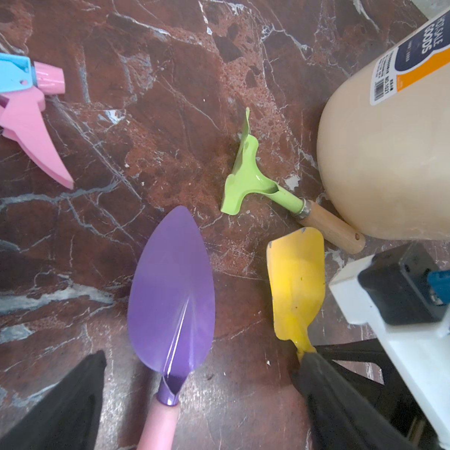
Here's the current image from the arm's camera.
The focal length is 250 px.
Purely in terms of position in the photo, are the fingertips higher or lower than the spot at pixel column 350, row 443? higher
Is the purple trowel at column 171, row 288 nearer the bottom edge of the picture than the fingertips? no
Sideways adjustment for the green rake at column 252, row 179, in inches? 1.7 to the right
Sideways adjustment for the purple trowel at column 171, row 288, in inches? 0.7 to the left
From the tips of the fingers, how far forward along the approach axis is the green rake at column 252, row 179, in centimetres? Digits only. 14.4
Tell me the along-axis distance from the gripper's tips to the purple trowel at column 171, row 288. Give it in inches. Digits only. 2.3
